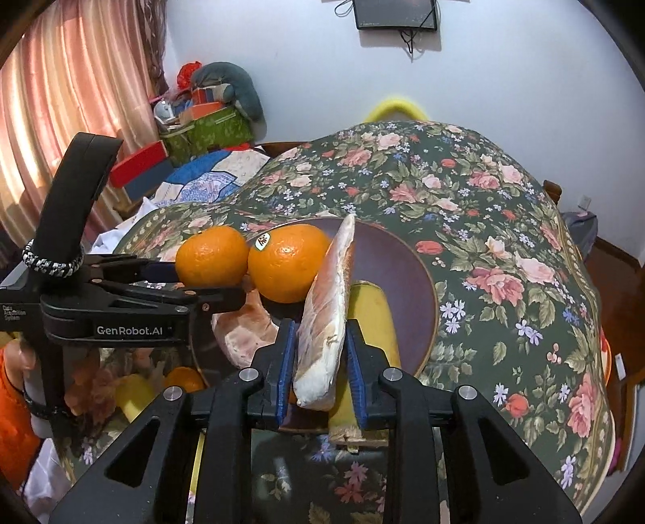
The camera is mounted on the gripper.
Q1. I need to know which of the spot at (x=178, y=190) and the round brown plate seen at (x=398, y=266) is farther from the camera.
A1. the spot at (x=178, y=190)

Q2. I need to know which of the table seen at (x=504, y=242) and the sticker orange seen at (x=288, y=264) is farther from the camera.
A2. the table

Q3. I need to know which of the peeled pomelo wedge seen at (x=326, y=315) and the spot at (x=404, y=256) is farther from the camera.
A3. the spot at (x=404, y=256)

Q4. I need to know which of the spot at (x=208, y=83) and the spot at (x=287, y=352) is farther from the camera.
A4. the spot at (x=208, y=83)

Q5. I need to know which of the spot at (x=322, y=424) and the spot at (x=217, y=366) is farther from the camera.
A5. the spot at (x=217, y=366)

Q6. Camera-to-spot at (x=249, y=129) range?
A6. approx. 150.4cm

